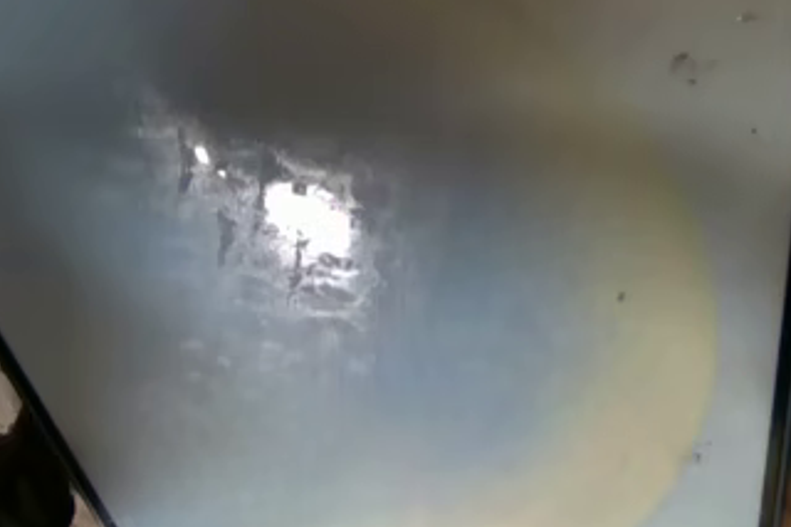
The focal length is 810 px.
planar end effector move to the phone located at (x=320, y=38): left 0.011 metres, up 0.054 metres
